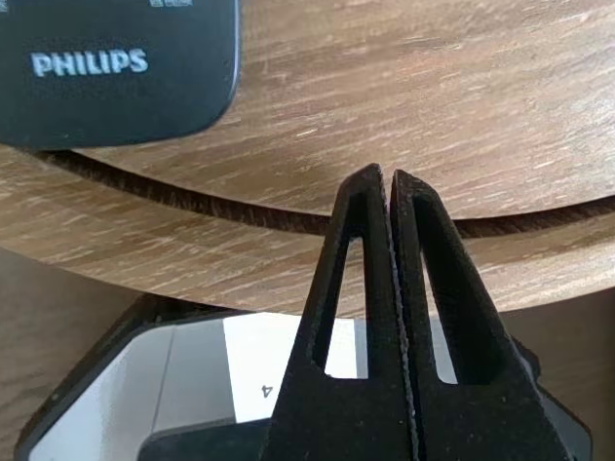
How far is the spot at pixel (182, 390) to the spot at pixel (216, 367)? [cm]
3.2
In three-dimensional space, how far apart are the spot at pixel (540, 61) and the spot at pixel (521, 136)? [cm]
1.9
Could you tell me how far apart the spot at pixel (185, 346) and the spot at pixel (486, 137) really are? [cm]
38.8
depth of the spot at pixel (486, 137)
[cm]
15.8
